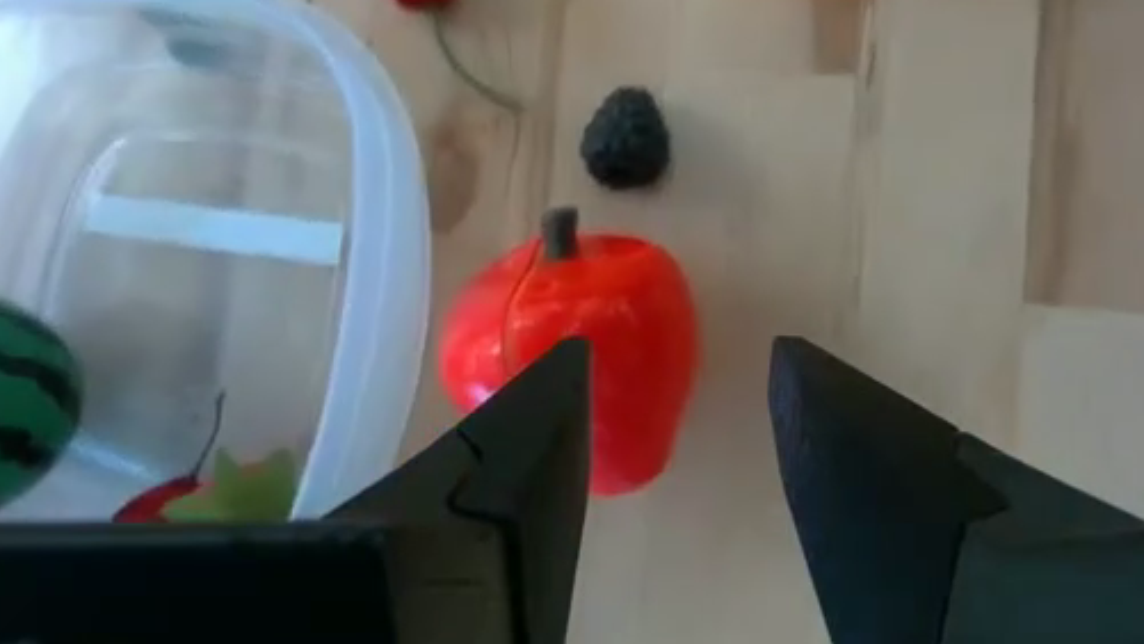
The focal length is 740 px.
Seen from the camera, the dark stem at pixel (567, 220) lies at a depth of 5.8in.
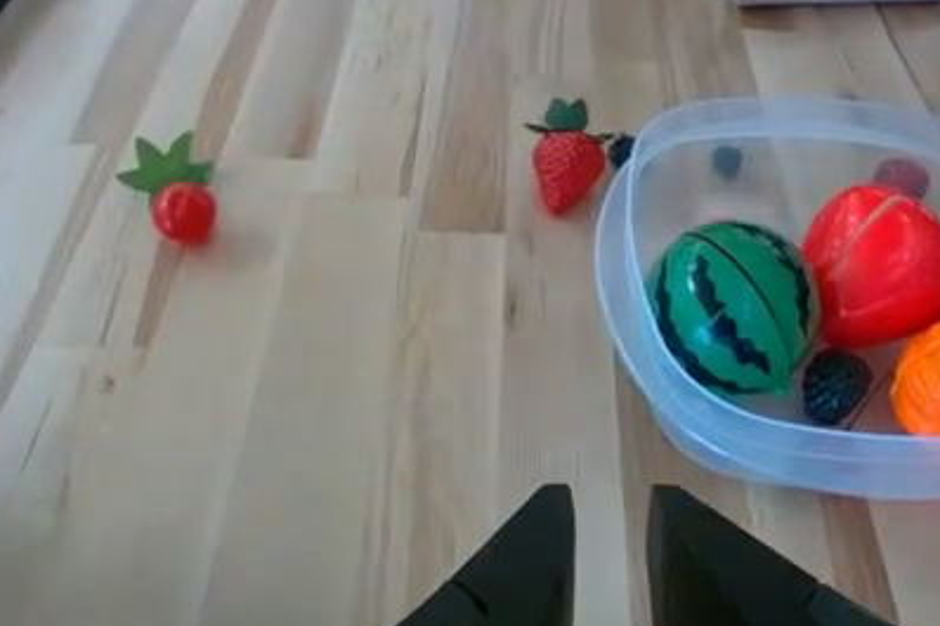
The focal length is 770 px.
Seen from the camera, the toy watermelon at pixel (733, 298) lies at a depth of 9.4in.
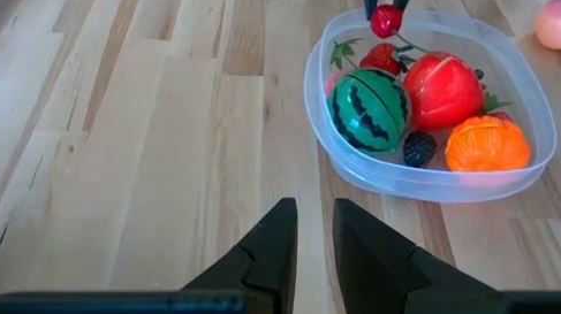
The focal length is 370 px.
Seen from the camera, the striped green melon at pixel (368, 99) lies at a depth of 9.2in.
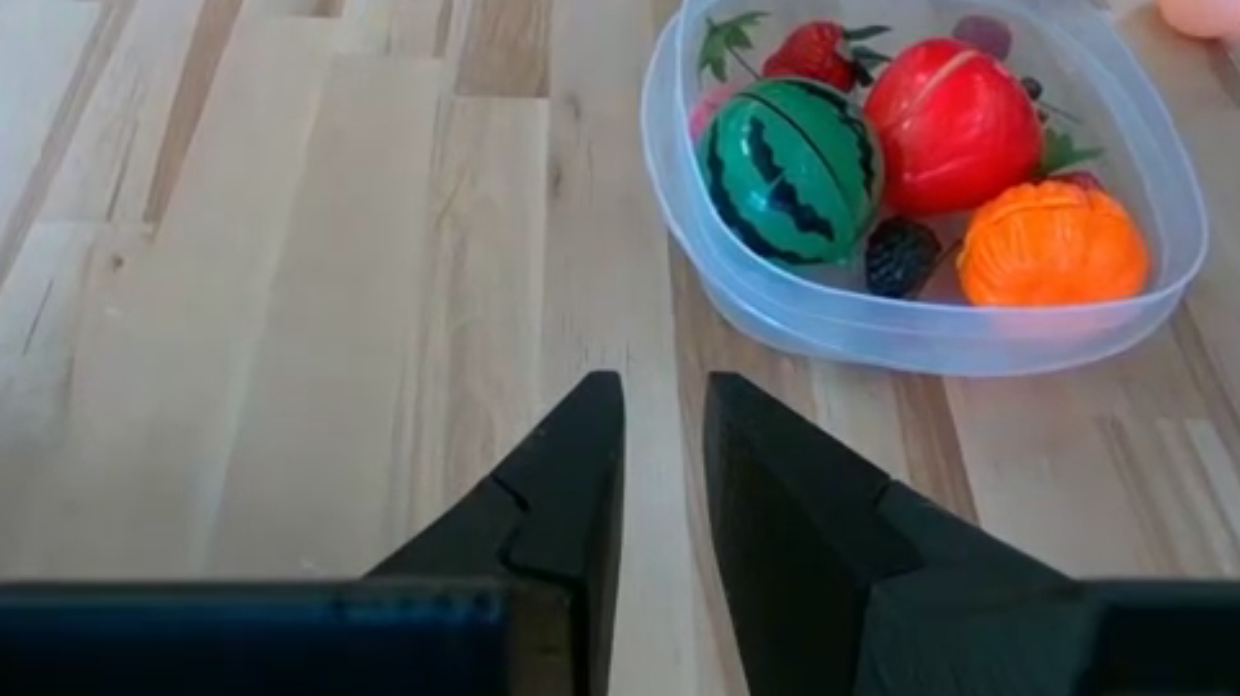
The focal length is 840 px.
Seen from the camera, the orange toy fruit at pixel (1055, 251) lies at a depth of 9.4in.
